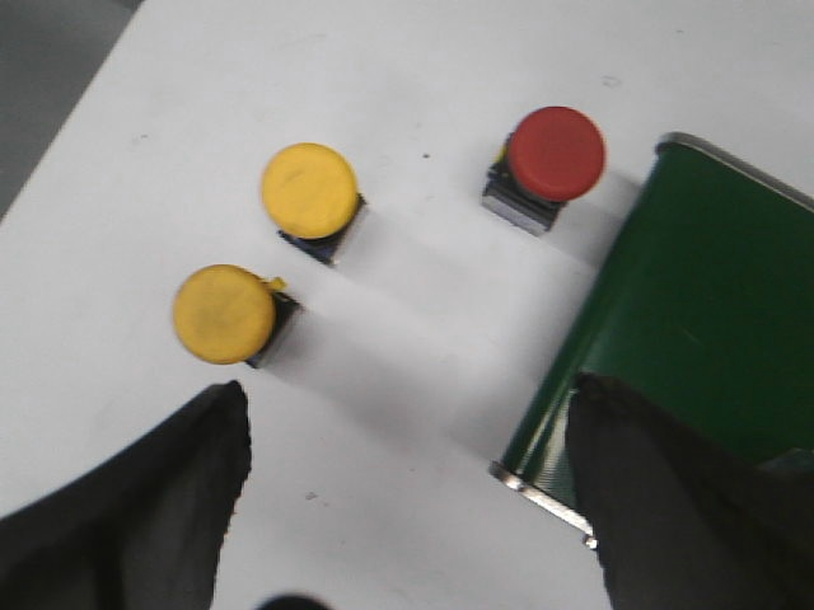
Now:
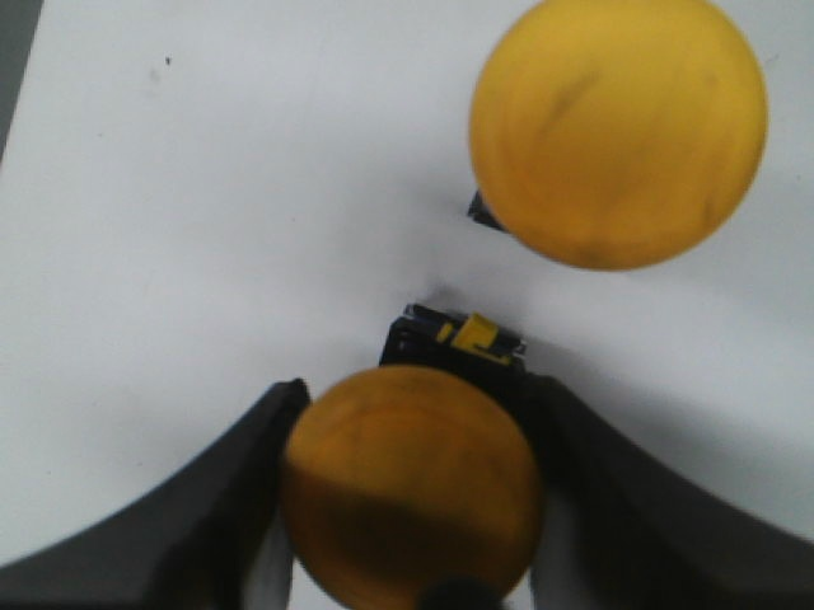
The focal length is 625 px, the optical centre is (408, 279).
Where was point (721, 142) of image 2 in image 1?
[340, 200]
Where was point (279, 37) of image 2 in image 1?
[209, 137]
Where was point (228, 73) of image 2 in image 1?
[179, 147]
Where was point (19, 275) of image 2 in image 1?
[34, 224]
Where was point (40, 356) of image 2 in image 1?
[32, 270]
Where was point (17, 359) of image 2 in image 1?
[17, 269]
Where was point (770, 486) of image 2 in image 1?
[403, 395]
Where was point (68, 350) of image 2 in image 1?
[50, 269]
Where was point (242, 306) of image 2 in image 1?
[155, 263]
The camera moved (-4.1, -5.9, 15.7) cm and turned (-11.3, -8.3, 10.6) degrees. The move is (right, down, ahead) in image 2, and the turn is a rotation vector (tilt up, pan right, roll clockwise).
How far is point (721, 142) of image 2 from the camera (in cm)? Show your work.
Same point in image 1: (340, 200)
Lens distortion: small
Corrected for the turn = (340, 200) rotated by (11.3, 8.3, -10.6) degrees = (404, 78)
Parallax in x = 404 - 721 = -317 px
Pixels from centre = 404 - 408 = -4 px
Depth = (focal length * move right - pixels from centre * move ahead) / parallax = (625 * (-4.1) - (-4) * 15.7) / (-317) = (-2562.5 - (-62.8)) / (-317) = -2499.7 / (-317) = 7.9 cm
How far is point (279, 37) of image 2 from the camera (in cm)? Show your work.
Same point in image 1: (209, 137)
Lens distortion: small
Corrected for the turn = (209, 137) rotated by (11.3, 8.3, -10.6) degrees = (262, 41)
Parallax in x = 262 - 279 = -17 px
Pixels from centre = 262 - 408 = -146 px
Depth = (focal length * move right - pixels from centre * move ahead) / parallax = (625 * (-4.1) - (-146) * 15.7) / (-17) = (-2562.5 - (-2292.2)) / (-17) = -270.3 / (-17) = 15.9 cm
